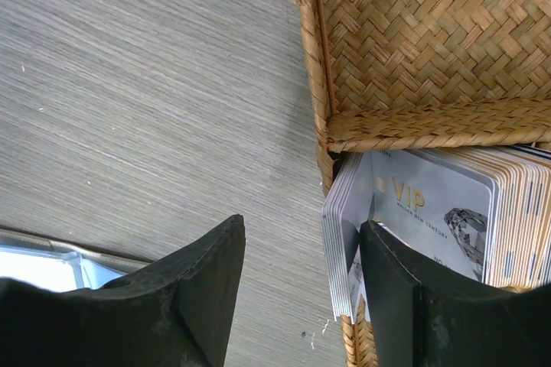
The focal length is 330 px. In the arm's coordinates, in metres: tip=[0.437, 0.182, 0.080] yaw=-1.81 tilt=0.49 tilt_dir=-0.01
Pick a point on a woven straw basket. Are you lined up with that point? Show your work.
Woven straw basket: pixel (440, 73)
Going straight down, the gripper lands at: (315, 171)
Error right in the picture ≈ 0.066 m
Error up in the picture ≈ 0.060 m
Picture right, in the arm's axes = (cos(yaw), sin(yaw)) = (cos(-1.81), sin(-1.81)) = (-0.237, -0.972)
Picture up, in the arm's axes = (-sin(yaw), cos(yaw)) = (0.972, -0.237)
Move = error right × picture right + error up × picture up = 0.066 × (-0.237, -0.972) + 0.060 × (0.972, -0.237) = (0.043, -0.078) m
Goal = tip + move = (0.437, 0.182) + (0.043, -0.078) = (0.480, 0.104) m
Distance to move = √(0.043² + (-0.078)²) = 0.089 m
Lined up (within 0.02 m)? 0.089 ≥ 0.02, so no
